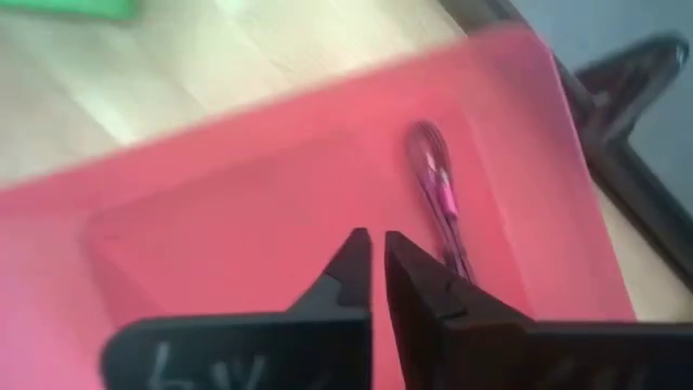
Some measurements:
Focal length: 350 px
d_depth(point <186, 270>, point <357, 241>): 100mm
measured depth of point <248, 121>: 204mm
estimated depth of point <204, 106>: 201mm
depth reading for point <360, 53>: 214mm
